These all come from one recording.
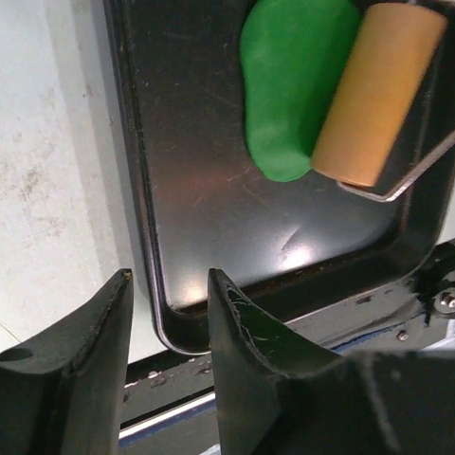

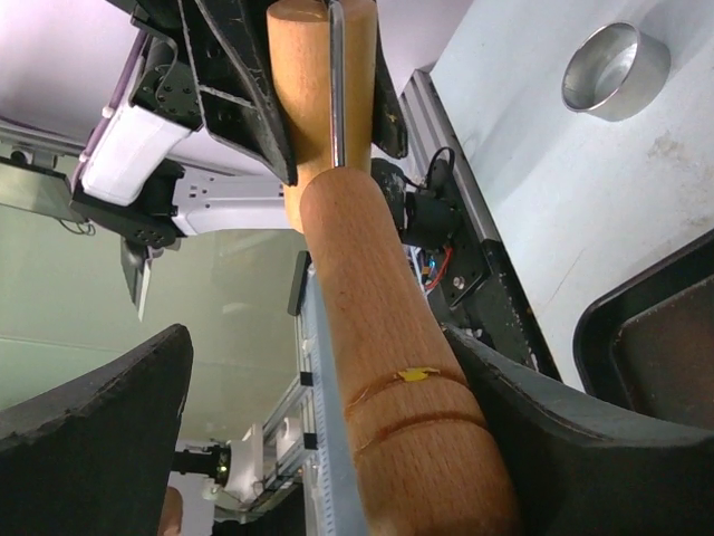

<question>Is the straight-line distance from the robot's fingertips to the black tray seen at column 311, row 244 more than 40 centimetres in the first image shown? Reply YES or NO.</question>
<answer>NO</answer>
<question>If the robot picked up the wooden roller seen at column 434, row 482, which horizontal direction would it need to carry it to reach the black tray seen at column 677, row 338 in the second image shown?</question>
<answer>Right</answer>
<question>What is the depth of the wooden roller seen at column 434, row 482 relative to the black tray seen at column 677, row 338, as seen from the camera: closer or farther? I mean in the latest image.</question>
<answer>Closer</answer>
